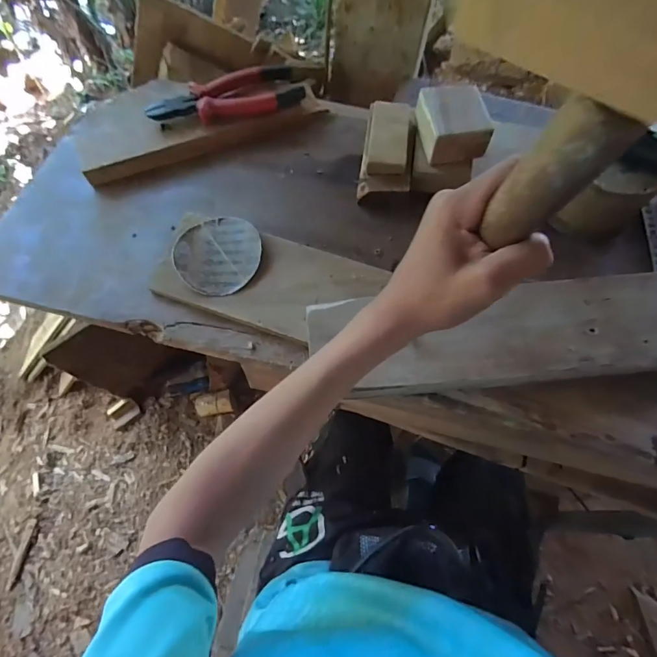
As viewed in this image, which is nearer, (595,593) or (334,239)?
(334,239)

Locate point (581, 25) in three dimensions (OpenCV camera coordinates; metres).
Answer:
(0.081, -0.097, 0.130)

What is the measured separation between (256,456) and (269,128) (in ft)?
1.38

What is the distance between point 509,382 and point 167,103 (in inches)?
19.06

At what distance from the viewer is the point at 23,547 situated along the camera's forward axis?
1.05 m

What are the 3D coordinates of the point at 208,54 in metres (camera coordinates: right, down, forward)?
(-0.175, -0.398, 0.595)

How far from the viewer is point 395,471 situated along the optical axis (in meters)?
1.07

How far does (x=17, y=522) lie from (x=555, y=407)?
1342 mm

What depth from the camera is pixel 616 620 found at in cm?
93.2

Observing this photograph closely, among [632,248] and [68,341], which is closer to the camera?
[632,248]

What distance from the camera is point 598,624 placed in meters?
0.94

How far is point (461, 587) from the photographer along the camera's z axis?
14.27 inches

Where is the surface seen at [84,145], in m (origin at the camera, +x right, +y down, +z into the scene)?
(-0.293, -0.220, 0.492)

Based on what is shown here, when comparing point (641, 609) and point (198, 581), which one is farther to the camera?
point (641, 609)

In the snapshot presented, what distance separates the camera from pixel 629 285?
375 mm

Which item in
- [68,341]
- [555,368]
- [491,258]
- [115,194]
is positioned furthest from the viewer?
[68,341]

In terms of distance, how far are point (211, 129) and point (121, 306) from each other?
0.24 m

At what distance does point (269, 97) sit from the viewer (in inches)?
19.36

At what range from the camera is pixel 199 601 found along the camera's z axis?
22.2cm

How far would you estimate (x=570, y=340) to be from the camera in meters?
0.36

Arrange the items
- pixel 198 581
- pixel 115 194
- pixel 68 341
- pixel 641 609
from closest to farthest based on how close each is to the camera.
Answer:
pixel 198 581 < pixel 115 194 < pixel 68 341 < pixel 641 609

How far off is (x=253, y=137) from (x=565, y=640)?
1204 mm
